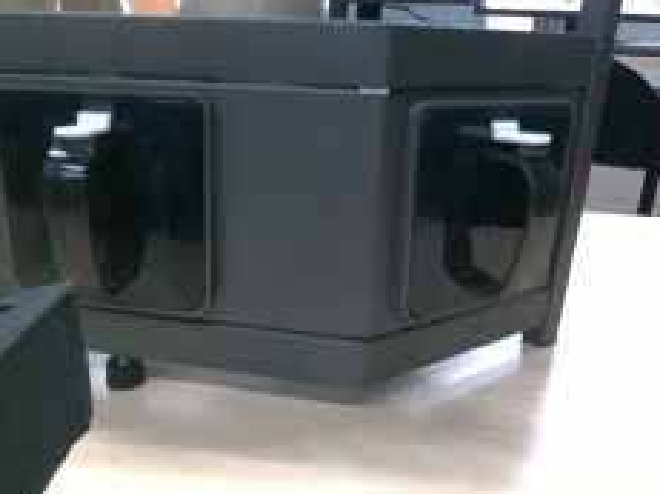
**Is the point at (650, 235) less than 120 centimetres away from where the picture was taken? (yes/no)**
yes

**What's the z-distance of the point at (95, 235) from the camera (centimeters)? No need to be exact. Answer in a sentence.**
The camera sees the point at (95, 235) at a depth of 19 centimetres.

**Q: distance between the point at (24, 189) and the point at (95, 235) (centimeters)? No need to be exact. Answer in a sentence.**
The Euclidean distance from the point at (24, 189) to the point at (95, 235) measures 6 centimetres.

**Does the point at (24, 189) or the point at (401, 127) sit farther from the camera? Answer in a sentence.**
Ranking the point at (24, 189) and the point at (401, 127) by depth, the farther comes out as the point at (24, 189).

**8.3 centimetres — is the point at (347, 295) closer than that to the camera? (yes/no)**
no

